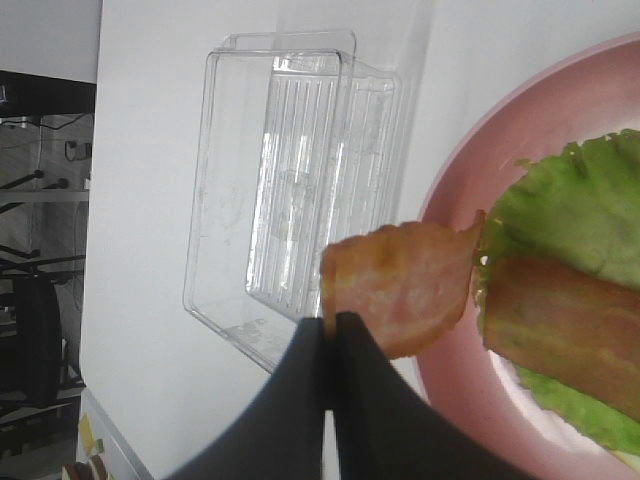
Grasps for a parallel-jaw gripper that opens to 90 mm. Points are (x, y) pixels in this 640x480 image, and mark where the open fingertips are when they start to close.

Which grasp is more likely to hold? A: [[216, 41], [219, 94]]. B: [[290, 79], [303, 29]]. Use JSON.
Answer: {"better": "B", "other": "misses"}

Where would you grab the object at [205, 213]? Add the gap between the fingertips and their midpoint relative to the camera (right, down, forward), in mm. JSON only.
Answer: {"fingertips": [[277, 83], [278, 23]], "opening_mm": 39, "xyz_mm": [-28, -113, 338]}

